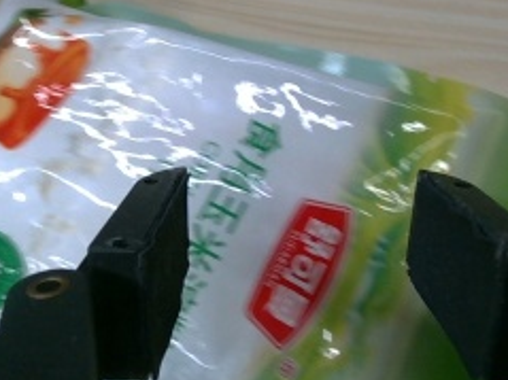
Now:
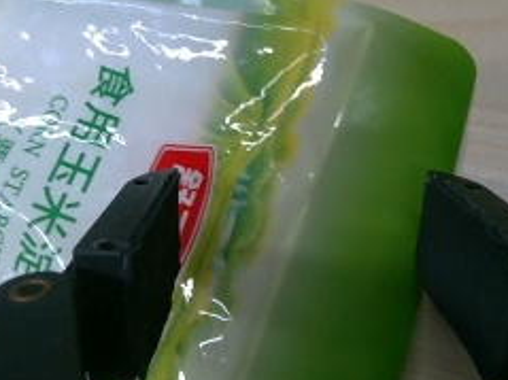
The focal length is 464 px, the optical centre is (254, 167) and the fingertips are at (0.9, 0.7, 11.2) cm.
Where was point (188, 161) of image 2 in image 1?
[327, 217]
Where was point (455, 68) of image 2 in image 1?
out of view
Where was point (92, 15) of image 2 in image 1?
[249, 74]
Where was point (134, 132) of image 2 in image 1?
[279, 184]
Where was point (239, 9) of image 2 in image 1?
[382, 85]
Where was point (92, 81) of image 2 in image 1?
[242, 132]
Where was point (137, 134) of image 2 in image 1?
[281, 187]
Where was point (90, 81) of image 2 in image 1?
[240, 132]
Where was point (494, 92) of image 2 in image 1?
out of view
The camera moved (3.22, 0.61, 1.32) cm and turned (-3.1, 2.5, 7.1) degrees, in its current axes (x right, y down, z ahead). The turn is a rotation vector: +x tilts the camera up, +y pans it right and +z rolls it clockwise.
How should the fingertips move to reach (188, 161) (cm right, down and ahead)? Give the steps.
Match in image 1: (327, 217)
Lens distortion: small
With the camera's turn undone = (327, 217) rotated by (3.1, -2.5, -7.1) degrees = (310, 184)
Shift in x = 310 - 188 = 122 px
Pixels from centre = 310 - 254 = 56 px
Depth = (focal length * move right - pixels from centre * move ahead) / shift = (464 * 3.22 - 56 * 1.32) / 122 = (1494.08 - 73.92) / 122 = 1420.16 / 122 = 11.6 cm
Right of the camera = (x - centre x) * depth / focal length = (188 - 254) * 11.6 / 464 = -1.7 cm
Down from the camera = (y - centre y) * depth / focal length = (161 - 167) * 11.6 / 464 = -0.1 cm
Offset = (right, down, depth) - fingertips = (-1.7, -0.1, 11.6) - (0.9, 0.7, 11.2) = (-2.6, -0.8, 0.4) cm
Between the fingers? maybe
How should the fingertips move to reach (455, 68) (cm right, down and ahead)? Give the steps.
Match in image 1: out of view, so can't triangulate
Estimated depth ~ 12.4 cm
Right of the camera = (x - centre x) * depth / focal length = (455 - 254) * 12.4 / 464 = 5.4 cm
Down from the camera = (y - centre y) * depth / focal length = (68 - 167) * 12.4 / 464 = -2.6 cm
Offset = (right, down, depth) - fingertips = (5.4, -2.6, 12.4) - (0.9, 0.7, 11.2) = (4.5, -3.3, 1.2) cm
Between the fingers? no
